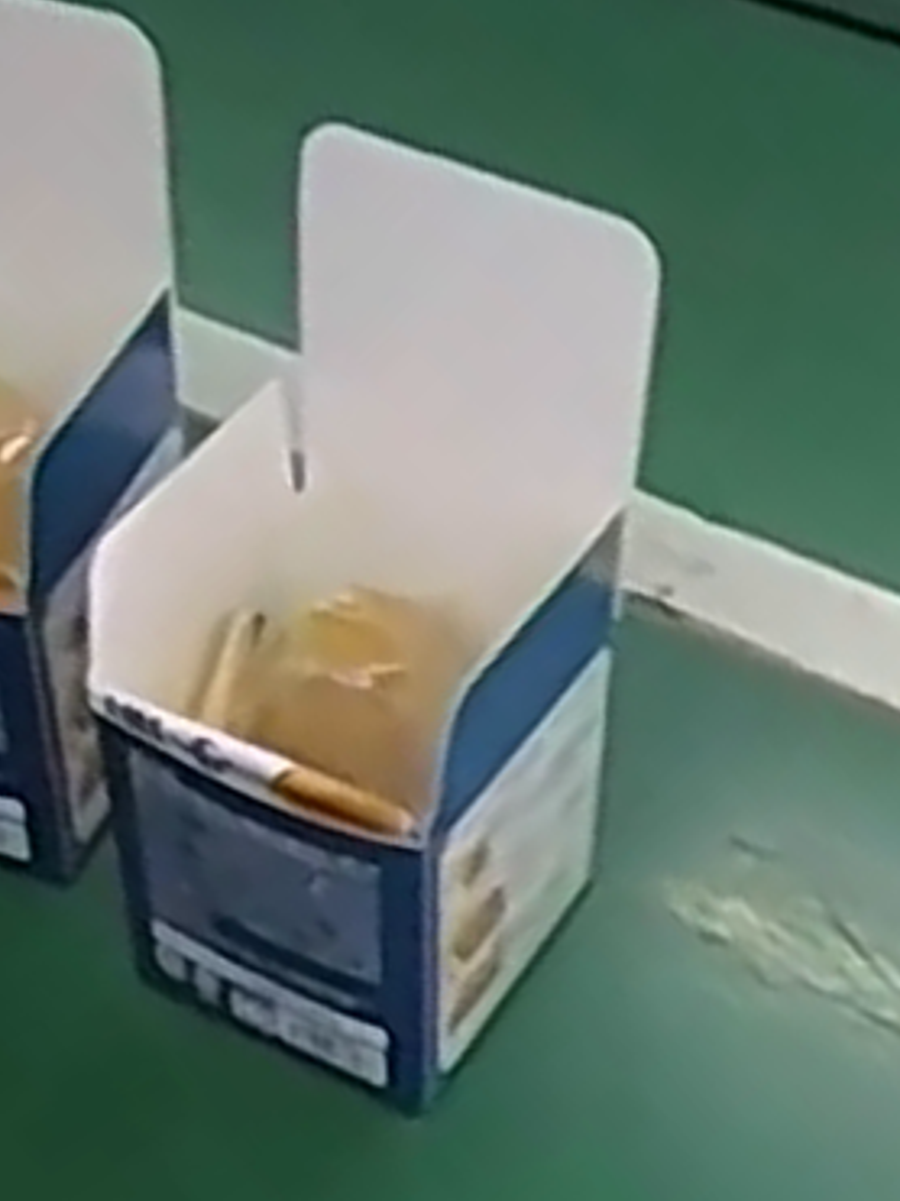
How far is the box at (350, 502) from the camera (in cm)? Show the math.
Edge pixels: (406, 145), (294, 1056)
Physical size ≈ 19.8 cm
Apparent size = √((406 - 294)² + (1056 - 145)²) = 918 px
Focal length ≈ 2280 px
Depth = focal length · physical size / apparent size = 2280 · 19.8 / 918 = 49.2 cm
